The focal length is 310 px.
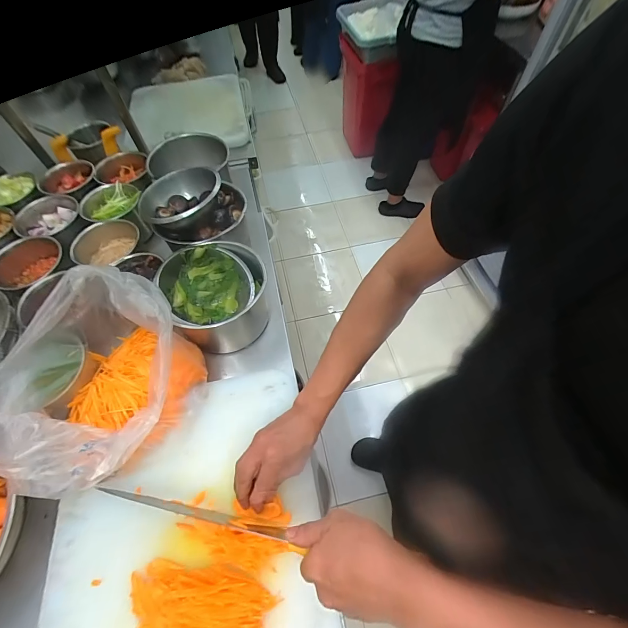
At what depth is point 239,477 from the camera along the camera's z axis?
0.397m

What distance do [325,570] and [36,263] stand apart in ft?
2.418

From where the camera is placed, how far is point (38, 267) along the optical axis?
62.1 centimetres

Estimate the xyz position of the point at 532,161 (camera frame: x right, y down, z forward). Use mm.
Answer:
(151, -106, 216)

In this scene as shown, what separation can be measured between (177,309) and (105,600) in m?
0.377

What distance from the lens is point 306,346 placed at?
1445 mm

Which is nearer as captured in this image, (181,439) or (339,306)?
(181,439)

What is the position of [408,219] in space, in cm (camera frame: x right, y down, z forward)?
(55.3, -55.3, 182.7)

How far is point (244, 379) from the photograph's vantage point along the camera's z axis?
505mm

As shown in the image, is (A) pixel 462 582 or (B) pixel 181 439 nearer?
(A) pixel 462 582

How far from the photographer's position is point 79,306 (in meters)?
0.473

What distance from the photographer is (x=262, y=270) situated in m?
0.518

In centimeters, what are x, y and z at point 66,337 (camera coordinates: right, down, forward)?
(-39.4, 3.7, 49.6)

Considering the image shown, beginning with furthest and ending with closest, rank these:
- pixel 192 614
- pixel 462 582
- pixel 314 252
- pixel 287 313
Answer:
pixel 314 252
pixel 287 313
pixel 192 614
pixel 462 582

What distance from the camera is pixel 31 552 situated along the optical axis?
424 mm

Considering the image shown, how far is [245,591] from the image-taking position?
36.1 cm

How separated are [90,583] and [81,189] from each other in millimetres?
705

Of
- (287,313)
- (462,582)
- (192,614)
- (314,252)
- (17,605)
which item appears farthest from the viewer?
(314,252)

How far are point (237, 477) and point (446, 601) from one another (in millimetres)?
257

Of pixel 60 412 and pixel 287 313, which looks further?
pixel 287 313

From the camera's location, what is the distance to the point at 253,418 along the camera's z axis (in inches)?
18.78

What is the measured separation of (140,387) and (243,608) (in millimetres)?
304

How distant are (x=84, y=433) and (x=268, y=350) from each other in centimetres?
28.8
